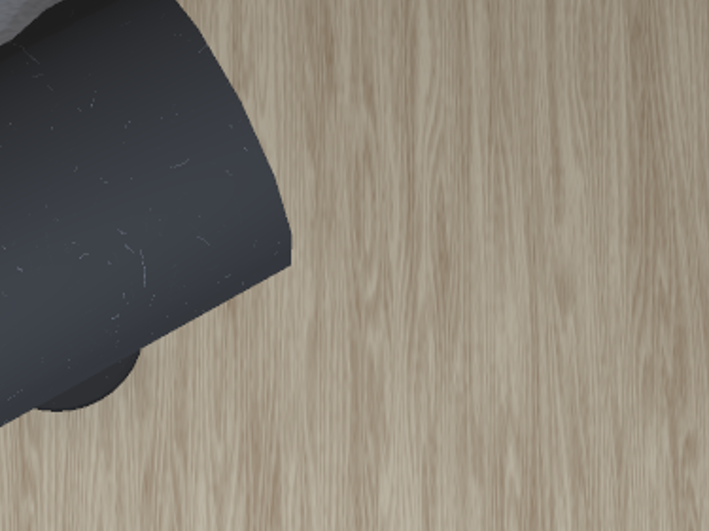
1. The spot at pixel (10, 363) is how far from the camera, in metres?
0.336 metres
2. What distance is the spot at pixel (188, 301) from the camera at, in metres?
0.361 metres
3. How far does the spot at pixel (123, 342) sit from the spot at pixel (80, 405), in metres?
0.585 metres
4. What is the distance between the camera and the spot at pixel (123, 342), in metres?
0.360 metres
5. dist the spot at pixel (76, 397) to the spot at pixel (10, 363), in metres?
0.596 metres
6. What distance is the spot at pixel (97, 380) from the camera at, in metres?
0.922 metres
